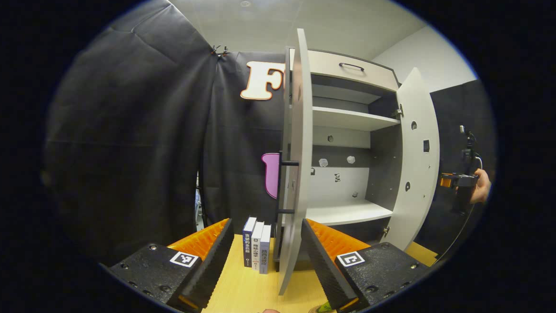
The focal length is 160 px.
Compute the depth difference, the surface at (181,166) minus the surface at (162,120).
123mm.
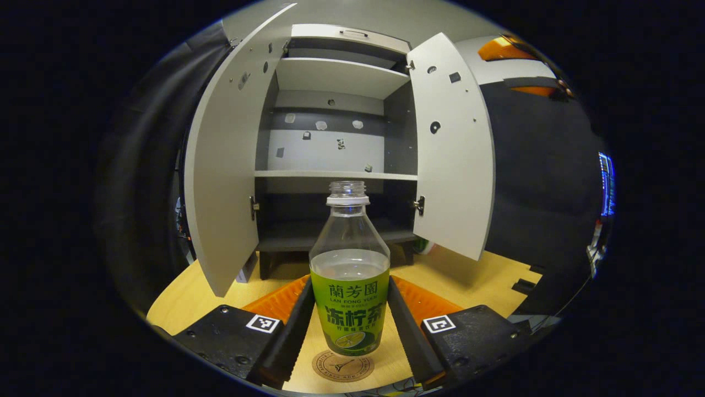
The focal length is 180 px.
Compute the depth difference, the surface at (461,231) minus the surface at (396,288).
214mm.
